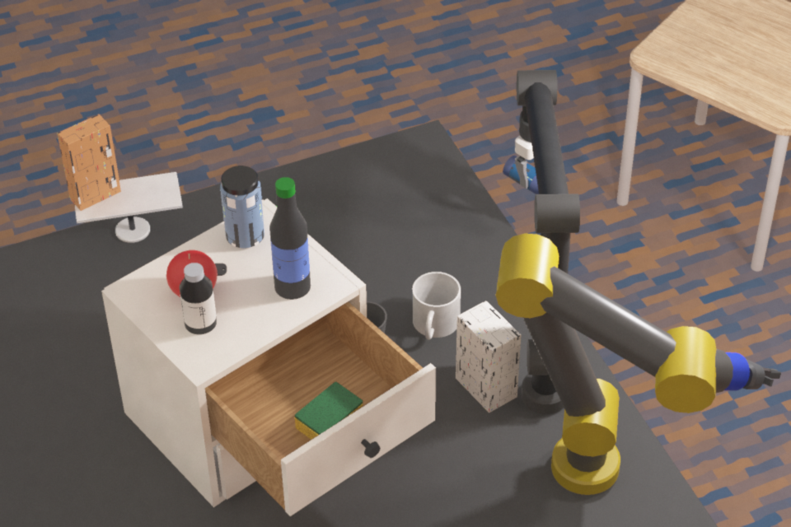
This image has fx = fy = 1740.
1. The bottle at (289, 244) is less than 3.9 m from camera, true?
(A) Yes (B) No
A
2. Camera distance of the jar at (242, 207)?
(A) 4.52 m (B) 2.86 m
B
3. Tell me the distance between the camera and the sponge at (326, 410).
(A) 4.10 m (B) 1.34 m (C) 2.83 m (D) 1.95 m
C
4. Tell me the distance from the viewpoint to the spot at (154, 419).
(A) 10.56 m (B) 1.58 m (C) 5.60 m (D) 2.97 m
D
